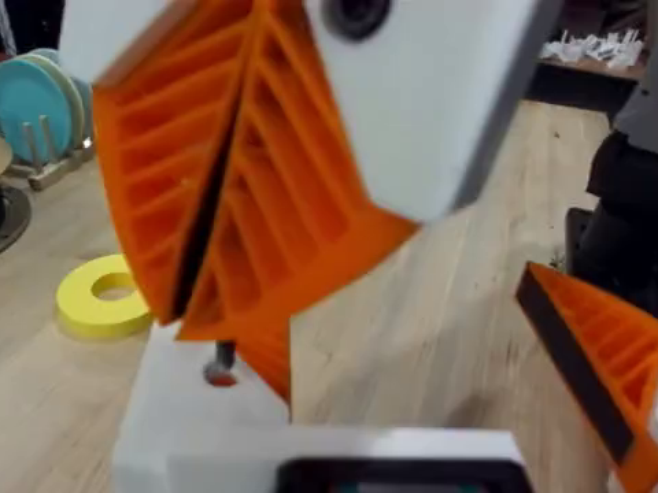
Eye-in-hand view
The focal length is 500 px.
(1) Is pixel <387, 129> nearer than 20 cm to the camera or not?
Solution: yes
(2) Pixel <583, 356> to pixel <387, 129>, how far? Reply in plain English.
Solution: A straight line from pixel <583, 356> to pixel <387, 129> would be 11.8 cm long.
(3) distance from camera to pixel <232, 121>? Reply in plain English.
Solution: Pixel <232, 121> has a depth from the camera of 11.1 cm.
(4) How far off is pixel <583, 356> from whoever took this picture? Reply in plain English.
Solution: Measured from the camera, pixel <583, 356> is 16.4 cm away.
(5) Which sits closer to the camera, pixel <19, 134> or pixel <48, 453>, in this frame? Reply in plain English.
Solution: In the comparison between pixel <19, 134> and pixel <48, 453>, the closer to the camera is pixel <48, 453>.
